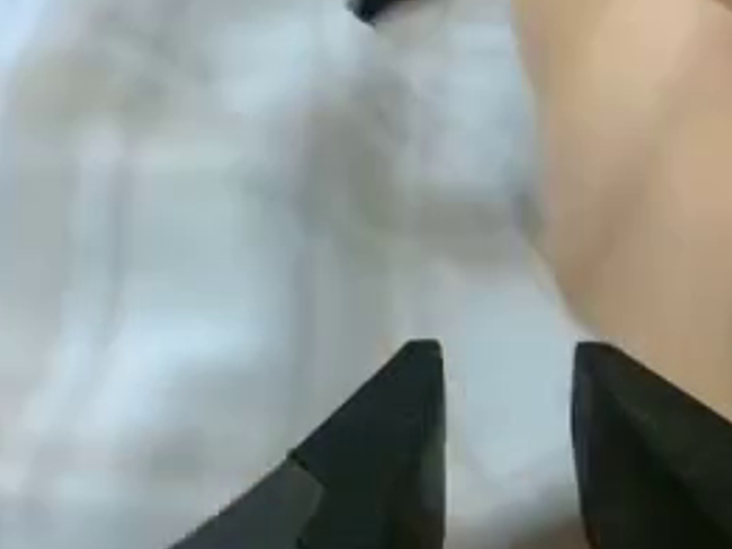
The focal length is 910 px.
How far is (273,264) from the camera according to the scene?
0.252 m

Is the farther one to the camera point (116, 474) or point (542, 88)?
point (542, 88)

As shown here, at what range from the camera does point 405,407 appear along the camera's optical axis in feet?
0.281

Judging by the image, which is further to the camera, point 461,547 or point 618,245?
point 618,245

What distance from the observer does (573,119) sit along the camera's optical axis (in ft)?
1.004

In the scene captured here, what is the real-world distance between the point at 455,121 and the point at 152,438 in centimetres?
13.8

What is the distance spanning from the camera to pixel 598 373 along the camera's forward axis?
94 millimetres

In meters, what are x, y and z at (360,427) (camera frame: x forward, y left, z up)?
(0.082, 0.000, -0.013)

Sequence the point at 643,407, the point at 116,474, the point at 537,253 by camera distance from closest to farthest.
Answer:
the point at 643,407 → the point at 116,474 → the point at 537,253

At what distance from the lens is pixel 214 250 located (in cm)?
24.9

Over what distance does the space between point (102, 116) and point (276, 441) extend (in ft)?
0.347

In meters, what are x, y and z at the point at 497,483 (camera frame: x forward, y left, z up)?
(0.233, -0.034, -0.053)

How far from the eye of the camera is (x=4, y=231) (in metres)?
0.238

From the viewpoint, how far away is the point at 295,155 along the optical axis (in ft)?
0.887

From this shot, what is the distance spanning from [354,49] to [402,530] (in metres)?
0.249

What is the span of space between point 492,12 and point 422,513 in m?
0.274

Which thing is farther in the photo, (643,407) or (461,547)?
(461,547)

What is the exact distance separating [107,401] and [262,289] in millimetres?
49

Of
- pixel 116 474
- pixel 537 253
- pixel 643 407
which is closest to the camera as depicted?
pixel 643 407

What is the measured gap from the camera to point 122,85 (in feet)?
0.875

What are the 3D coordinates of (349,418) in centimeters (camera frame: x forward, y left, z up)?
(8.3, 0.1, -1.3)

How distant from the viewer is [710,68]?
33.7 centimetres

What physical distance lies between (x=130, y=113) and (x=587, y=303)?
14.5 centimetres
